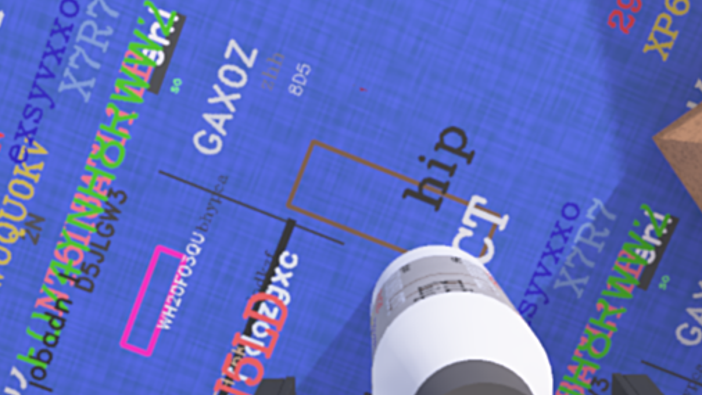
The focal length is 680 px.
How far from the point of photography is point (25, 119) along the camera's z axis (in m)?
0.233

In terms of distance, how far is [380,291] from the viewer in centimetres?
21.9

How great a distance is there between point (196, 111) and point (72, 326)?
0.285 ft

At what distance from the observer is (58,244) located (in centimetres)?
23.9

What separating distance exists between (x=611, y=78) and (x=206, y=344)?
0.548 feet

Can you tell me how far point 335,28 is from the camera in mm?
227

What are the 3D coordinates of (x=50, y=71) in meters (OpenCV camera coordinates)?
(-0.100, -0.042, 0.231)

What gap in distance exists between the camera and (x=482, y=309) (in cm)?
16.5

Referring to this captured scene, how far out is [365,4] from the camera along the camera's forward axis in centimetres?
22.5

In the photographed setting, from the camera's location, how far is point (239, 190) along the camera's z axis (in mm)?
235

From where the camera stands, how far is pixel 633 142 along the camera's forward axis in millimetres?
229

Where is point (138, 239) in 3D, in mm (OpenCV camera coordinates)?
(-73, 14, 238)

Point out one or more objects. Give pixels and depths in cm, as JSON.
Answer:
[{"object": "bottle", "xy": [454, 354], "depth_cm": 15.4}]

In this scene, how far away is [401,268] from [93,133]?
113 millimetres

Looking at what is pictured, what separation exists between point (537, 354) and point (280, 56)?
0.127 meters
